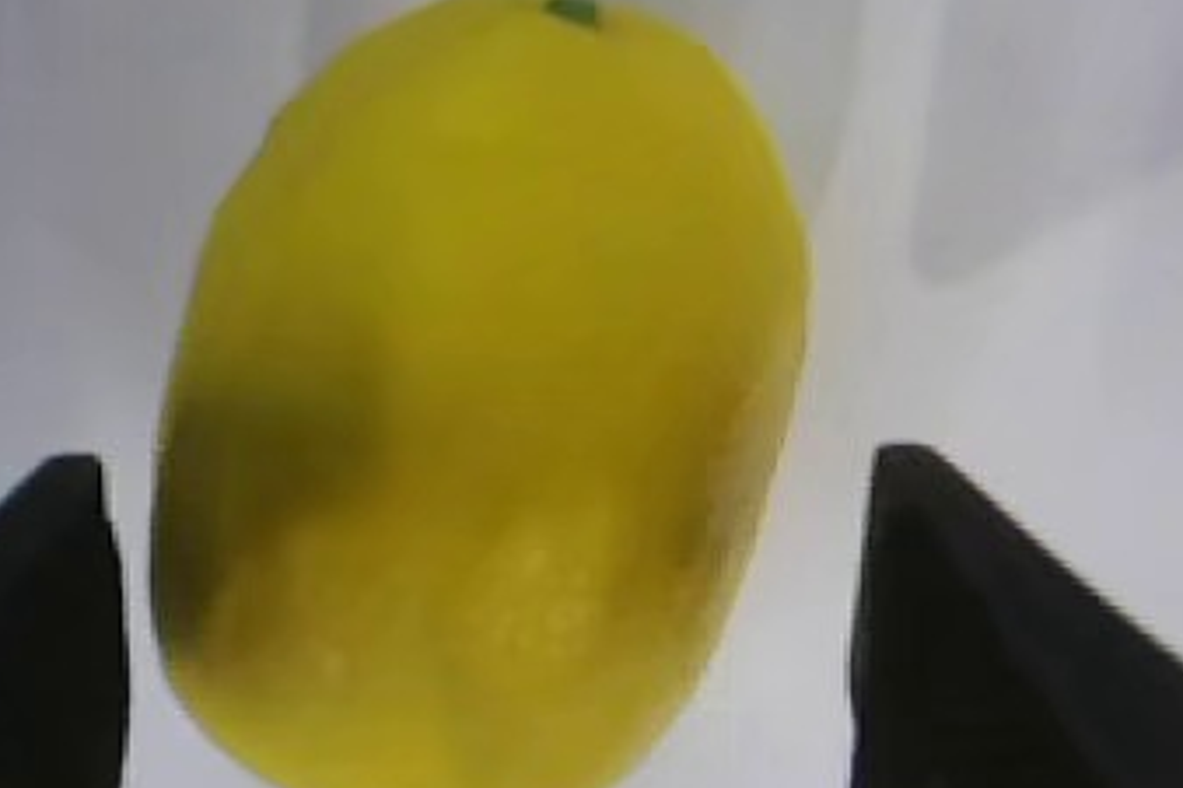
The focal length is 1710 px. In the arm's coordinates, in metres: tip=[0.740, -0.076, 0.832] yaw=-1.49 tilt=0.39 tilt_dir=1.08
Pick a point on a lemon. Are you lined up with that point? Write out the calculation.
Lemon: pixel (484, 415)
Where the gripper would land: (475, 567)
Offset right in the image ≈ 0.000 m
Offset up in the image ≈ 0.012 m
Image right, in the arm's axes = (cos(yaw), sin(yaw)) = (cos(-1.49), sin(-1.49)) = (0.081, -0.997)
Image up, in the arm's axes = (-sin(yaw), cos(yaw)) = (0.997, 0.081)
Move = offset right * image right + offset up * image up = 0.000 * (0.081, -0.997) + 0.012 * (0.997, 0.081) = (0.012, 0.001) m
Goal = tip + move = (0.740, -0.076) + (0.012, 0.001) = (0.752, -0.075) m
Length of the move = sqrt(0.012^2 + 0.001^2) = 0.012 m
Lined up (within 0.02 m)? 0.012 < 0.02, so yes
